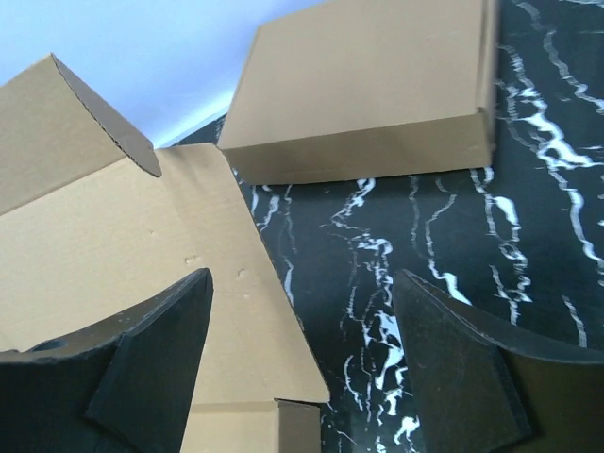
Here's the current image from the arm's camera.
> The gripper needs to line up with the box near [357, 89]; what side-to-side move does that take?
right by 0.05 m
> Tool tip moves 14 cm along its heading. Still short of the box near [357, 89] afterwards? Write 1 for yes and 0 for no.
1
